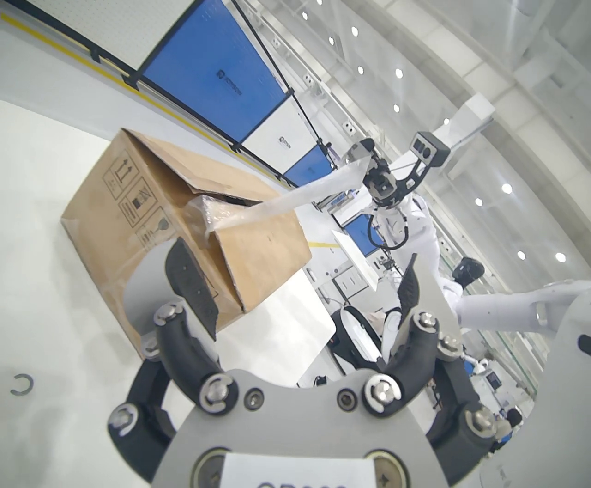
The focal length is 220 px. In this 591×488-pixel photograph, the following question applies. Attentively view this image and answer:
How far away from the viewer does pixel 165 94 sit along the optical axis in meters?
2.09

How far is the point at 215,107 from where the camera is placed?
8.199 ft

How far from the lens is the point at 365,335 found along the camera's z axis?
196.6 centimetres

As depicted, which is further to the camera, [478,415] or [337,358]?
[337,358]

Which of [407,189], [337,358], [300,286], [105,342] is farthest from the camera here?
[337,358]

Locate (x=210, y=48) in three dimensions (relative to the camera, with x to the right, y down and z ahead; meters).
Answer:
(-0.857, -1.831, 1.957)

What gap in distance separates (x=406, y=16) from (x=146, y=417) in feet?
20.67

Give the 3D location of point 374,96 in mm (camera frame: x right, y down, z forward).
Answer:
(1915, -3912, 5692)

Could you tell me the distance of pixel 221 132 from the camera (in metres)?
2.84

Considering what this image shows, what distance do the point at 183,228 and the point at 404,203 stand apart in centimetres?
40.6

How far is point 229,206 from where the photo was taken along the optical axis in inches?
9.76

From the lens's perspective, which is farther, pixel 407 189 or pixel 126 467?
pixel 407 189

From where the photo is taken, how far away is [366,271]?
6.501ft

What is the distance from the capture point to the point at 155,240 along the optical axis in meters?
0.23

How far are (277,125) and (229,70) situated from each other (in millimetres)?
1102

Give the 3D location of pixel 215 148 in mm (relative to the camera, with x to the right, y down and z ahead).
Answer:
(-1046, -1180, 2659)

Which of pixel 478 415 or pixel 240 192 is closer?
pixel 478 415

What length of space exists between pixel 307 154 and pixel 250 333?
4248 mm

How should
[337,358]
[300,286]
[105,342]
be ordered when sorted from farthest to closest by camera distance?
[337,358]
[300,286]
[105,342]

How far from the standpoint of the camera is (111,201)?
238 millimetres

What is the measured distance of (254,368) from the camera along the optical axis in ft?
1.32

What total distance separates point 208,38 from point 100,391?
268.9 cm

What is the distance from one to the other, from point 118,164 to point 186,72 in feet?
8.38
